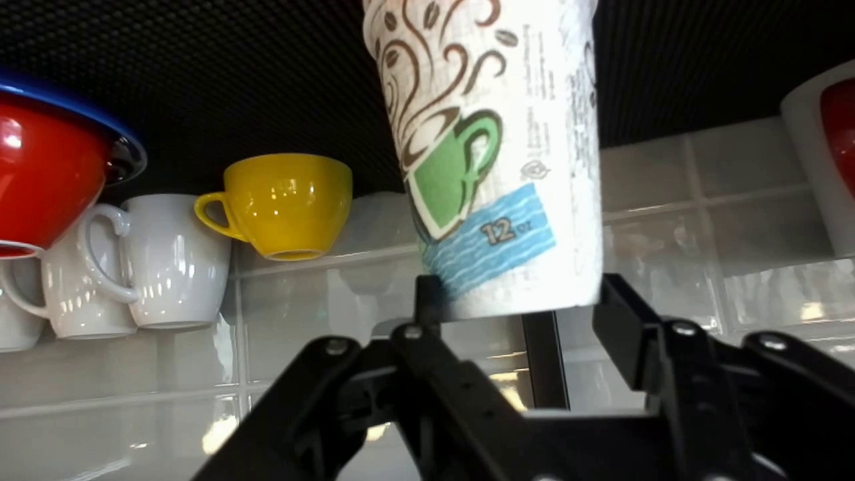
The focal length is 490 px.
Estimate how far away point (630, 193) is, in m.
0.38
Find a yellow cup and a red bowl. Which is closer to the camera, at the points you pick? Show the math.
Yellow cup: at (287, 207), depth ~ 33.4 cm
Red bowl: at (47, 168), depth ~ 21.2 cm
Compare the depths: 21.2 < 33.4
Closer: red bowl
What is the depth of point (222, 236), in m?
0.41
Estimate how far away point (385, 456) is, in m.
0.41
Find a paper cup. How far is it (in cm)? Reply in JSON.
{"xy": [501, 160], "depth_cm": 14.1}
